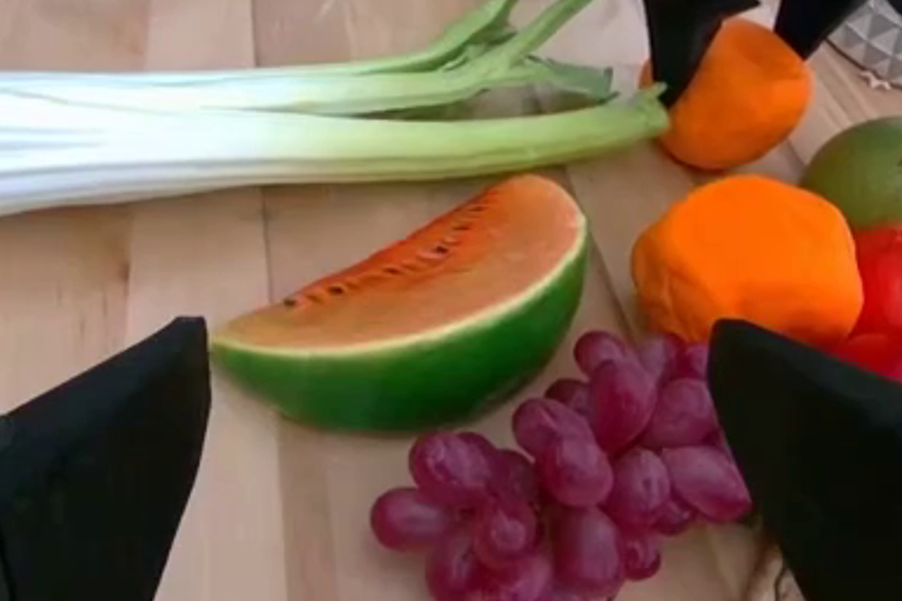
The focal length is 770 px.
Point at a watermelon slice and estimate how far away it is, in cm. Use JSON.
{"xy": [414, 336], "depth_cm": 21.9}
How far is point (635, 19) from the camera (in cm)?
44.8
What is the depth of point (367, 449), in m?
0.233
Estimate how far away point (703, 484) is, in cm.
20.8
